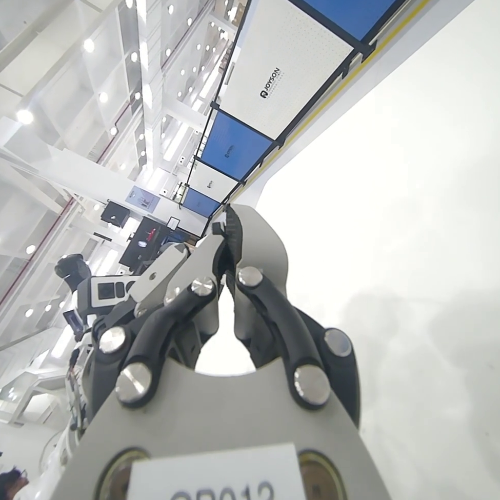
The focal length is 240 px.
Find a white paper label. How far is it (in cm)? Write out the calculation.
Position in the image: (262, 477)
Edges: (131, 476), (300, 476)
Size in pixels = 300 - 131 = 169 px
True size ≈ 3.3 cm
Distance = focal length × true size / size in pixels = 240 × 3.3 / 169 = 4.7 cm
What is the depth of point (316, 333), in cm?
7.5
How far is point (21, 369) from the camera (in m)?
5.059
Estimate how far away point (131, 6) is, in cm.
454.2
